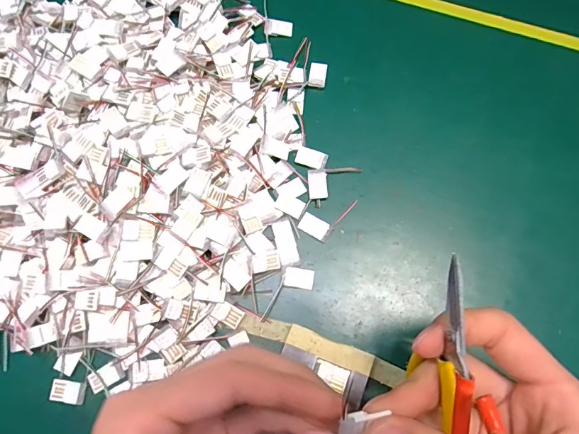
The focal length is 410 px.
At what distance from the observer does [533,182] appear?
261 mm

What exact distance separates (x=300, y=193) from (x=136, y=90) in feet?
0.407

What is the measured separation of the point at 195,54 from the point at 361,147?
129 mm

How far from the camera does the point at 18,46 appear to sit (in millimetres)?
277

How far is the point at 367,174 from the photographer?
26.9 centimetres

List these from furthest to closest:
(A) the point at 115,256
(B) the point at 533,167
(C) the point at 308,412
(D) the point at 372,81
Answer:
(D) the point at 372,81
(B) the point at 533,167
(A) the point at 115,256
(C) the point at 308,412

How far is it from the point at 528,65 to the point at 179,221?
25.8 centimetres

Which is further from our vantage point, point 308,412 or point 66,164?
point 66,164

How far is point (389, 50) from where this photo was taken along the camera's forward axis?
11.65 inches

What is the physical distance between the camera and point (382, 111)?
283 mm

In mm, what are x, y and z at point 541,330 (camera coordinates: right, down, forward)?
(145, 66, 237)

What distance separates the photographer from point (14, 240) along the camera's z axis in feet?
0.816

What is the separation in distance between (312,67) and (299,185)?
8.7 cm

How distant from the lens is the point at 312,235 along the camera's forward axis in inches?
10.10

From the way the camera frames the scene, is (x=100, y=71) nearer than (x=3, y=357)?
No

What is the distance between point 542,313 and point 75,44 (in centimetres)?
33.3

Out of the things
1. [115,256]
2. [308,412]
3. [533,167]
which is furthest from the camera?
[533,167]

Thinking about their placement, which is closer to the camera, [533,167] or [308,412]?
[308,412]

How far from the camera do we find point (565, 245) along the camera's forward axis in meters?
0.252

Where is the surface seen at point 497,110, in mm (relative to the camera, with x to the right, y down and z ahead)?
(140, -72, 277)

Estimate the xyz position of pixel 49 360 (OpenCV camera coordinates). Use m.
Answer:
(-0.140, 0.084, 0.240)

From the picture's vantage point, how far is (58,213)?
241 mm

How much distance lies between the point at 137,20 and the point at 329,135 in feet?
0.541
